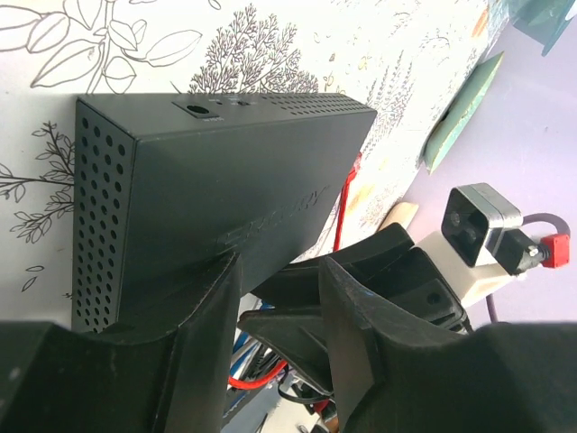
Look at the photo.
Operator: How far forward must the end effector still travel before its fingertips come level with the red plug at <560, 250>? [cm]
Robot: About 3.8 centimeters.
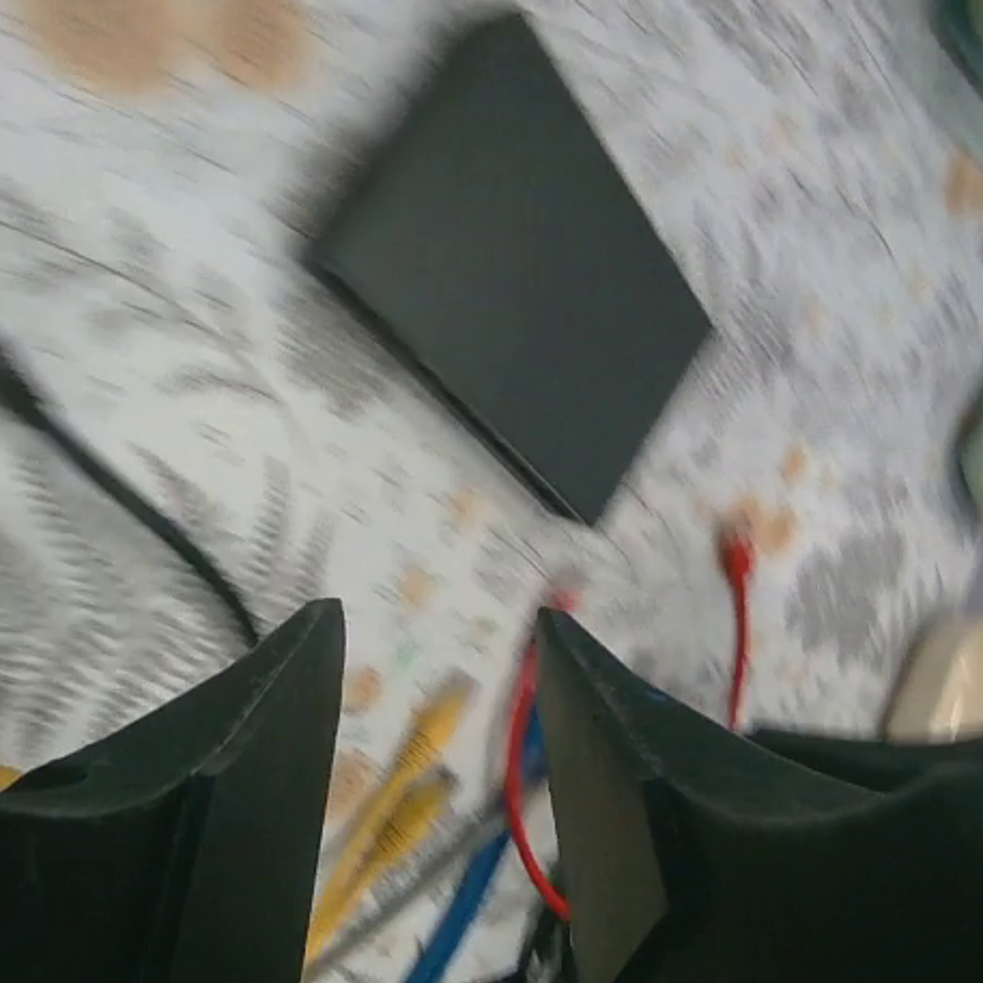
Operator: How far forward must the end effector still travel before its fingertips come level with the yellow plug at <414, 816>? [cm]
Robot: About 4.7 centimeters.
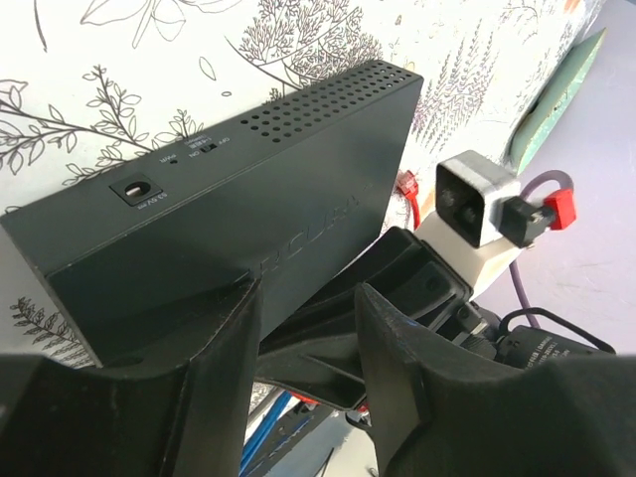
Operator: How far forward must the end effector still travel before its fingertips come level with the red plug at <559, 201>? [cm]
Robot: About 6.0 centimeters.
